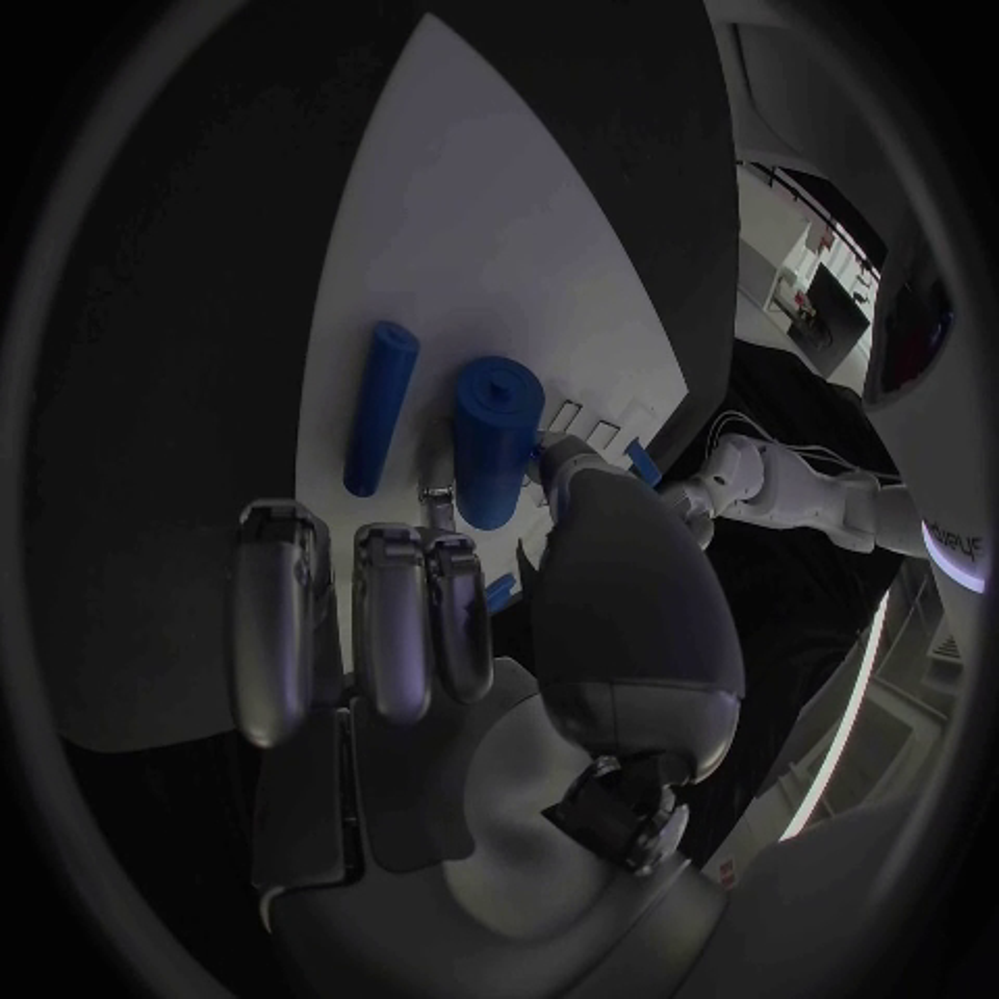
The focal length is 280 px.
A ruler laid along the thinner rod would read about 5.2 cm.
The photo places the thinner rod at a depth of 7.9 cm.
